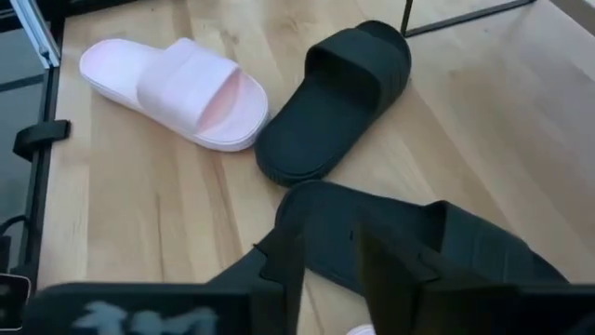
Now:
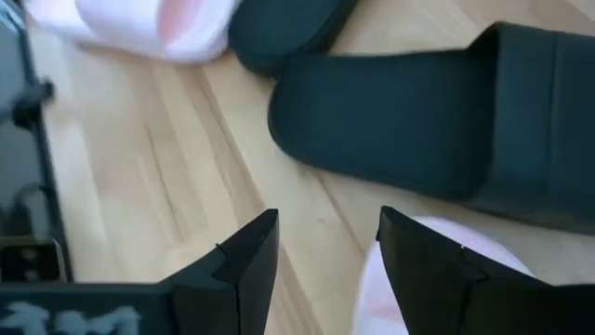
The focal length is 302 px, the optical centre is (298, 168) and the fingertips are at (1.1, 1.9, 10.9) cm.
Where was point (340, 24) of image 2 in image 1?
[337, 162]
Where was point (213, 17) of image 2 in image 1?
[243, 124]
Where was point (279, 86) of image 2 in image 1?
[291, 195]
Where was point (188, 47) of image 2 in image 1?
[213, 138]
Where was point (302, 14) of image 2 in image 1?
[314, 148]
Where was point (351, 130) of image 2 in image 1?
[337, 245]
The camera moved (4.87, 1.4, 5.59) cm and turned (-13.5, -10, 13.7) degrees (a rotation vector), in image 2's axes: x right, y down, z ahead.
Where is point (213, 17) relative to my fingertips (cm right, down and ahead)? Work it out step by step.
Match in image 1: (243, 124)
Lens distortion: small
Without the rotation = (243, 124) rotated by (13.5, 10, -13.7) degrees = (276, 58)
Parallax in x = 276 - 213 = 63 px
Pixels from centre = 276 - 298 = -22 px
Depth = (focal length * move right - pixels from centre * move ahead) / parallax = (302 * 4.87 - (-22) * 5.59) / 63 = (1470.74 - (-122.98)) / 63 = 1593.72 / 63 = 25.3 cm
Right of the camera = (x - centre x) * depth / focal length = (213 - 298) * 25.3 / 302 = -7.1 cm
Down from the camera = (y - centre y) * depth / focal length = (17 - 168) * 25.3 / 302 = -12.7 cm
From the fingertips = (right, down, depth) - fingertips = (-7.1, -12.7, 25.3) - (1.1, 1.9, 10.9) = (-8.2, -14.6, 14.4) cm
Between the fingers? no
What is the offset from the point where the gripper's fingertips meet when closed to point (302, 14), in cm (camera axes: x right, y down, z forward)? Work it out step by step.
Match in image 1: (314, 148)
Lens distortion: small
Without the rotation = (314, 148) rotated by (13.5, 10, -13.7) degrees = (355, 63)
Parallax in x = 355 - 302 = 53 px
Pixels from centre = 355 - 298 = 57 px
Depth = (focal length * move right - pixels from centre * move ahead) / parallax = (302 * 4.87 - 57 * 5.59) / 53 = (1470.74 - 318.63) / 53 = 1152.11 / 53 = 21.7 cm
Right of the camera = (x - centre x) * depth / focal length = (302 - 298) * 21.7 / 302 = 0.3 cm
Down from the camera = (y - centre y) * depth / focal length = (14 - 168) * 21.7 / 302 = -11.1 cm
From the fingertips = (right, down, depth) - fingertips = (0.3, -11.1, 21.7) - (1.1, 1.9, 10.9) = (-0.8, -13.0, 10.8) cm
Between the fingers? no
